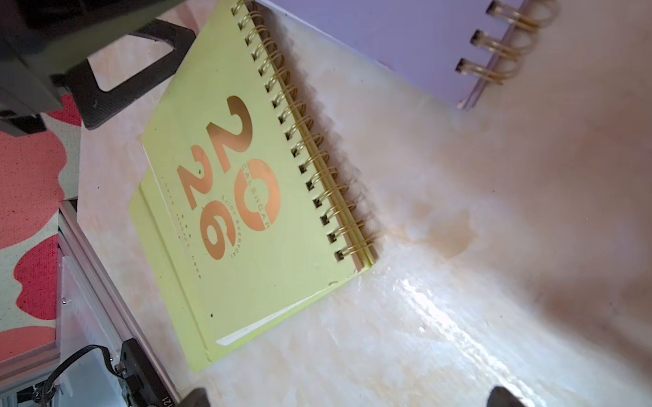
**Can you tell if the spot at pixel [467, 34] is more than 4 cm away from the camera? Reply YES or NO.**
YES

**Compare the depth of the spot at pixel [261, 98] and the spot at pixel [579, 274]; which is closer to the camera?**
The spot at pixel [579, 274]

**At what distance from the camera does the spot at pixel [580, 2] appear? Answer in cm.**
Roughly 9.6 cm

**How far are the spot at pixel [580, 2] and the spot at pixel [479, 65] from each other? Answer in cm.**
Roughly 3.2 cm

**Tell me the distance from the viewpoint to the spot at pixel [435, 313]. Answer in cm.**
Roughly 13.2 cm

